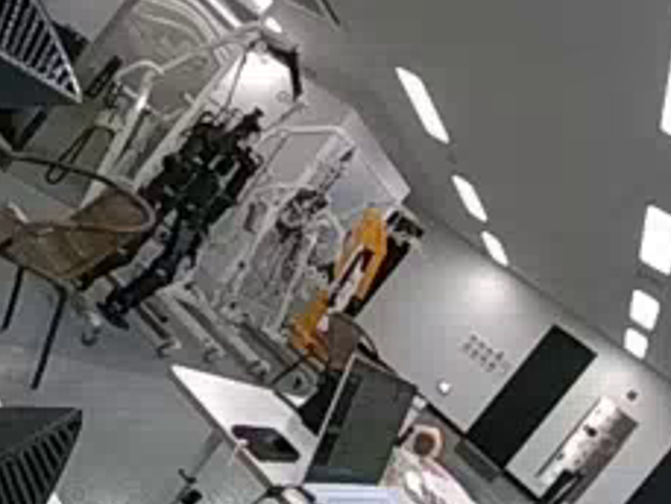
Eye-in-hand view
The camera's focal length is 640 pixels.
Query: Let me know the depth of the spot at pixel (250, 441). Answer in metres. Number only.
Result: 1.069
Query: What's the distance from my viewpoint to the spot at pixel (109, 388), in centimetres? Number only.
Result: 267.1
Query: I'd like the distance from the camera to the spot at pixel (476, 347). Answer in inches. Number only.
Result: 291.3
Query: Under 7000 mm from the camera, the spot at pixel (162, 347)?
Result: yes
